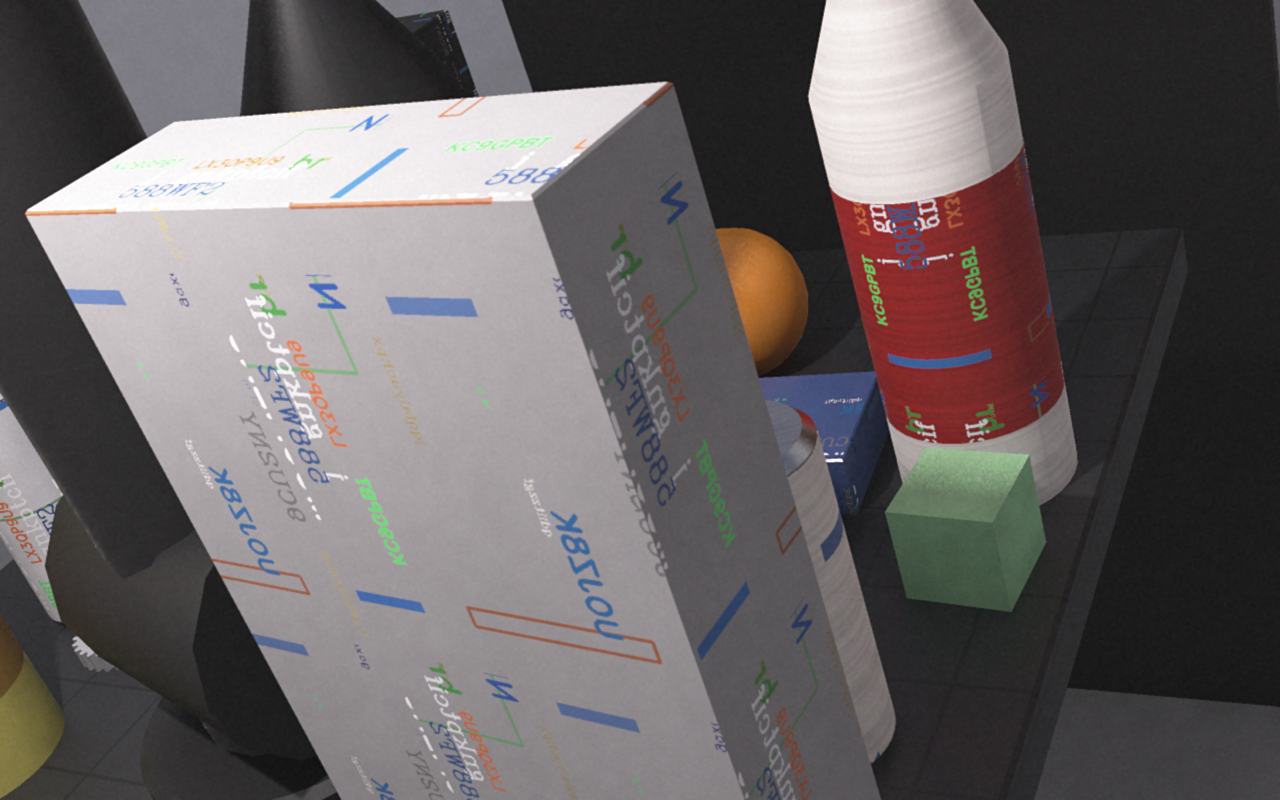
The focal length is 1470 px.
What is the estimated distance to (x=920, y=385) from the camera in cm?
59.5

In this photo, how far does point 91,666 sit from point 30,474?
0.098 meters

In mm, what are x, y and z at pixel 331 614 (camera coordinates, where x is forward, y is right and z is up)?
(434, -91, -63)

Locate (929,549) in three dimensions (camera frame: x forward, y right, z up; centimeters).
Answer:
(57.1, 11.2, -5.8)

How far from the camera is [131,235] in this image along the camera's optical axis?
1.232 feet

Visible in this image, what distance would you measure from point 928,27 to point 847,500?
214mm

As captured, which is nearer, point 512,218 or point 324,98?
point 512,218

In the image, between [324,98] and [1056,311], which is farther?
[1056,311]

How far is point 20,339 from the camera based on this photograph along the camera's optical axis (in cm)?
47.6

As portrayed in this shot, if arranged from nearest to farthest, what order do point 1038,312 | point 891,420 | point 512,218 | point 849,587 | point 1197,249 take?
1. point 512,218
2. point 849,587
3. point 1038,312
4. point 891,420
5. point 1197,249

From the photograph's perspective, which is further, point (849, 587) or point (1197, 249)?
point (1197, 249)

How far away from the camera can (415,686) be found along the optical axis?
0.432 m

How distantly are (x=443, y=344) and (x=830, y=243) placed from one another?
3.243ft

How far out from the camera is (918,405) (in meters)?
0.602

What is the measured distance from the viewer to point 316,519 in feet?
1.336

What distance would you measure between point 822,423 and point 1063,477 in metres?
0.107

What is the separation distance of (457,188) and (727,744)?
154mm

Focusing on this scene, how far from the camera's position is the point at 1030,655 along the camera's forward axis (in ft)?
1.788

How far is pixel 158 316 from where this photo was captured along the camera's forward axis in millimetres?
391

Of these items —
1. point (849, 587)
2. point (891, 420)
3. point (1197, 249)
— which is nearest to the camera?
point (849, 587)

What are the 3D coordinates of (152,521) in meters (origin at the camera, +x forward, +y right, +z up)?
(0.513, -0.170, -0.042)

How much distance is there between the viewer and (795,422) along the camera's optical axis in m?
0.472

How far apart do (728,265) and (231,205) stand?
41.3 centimetres
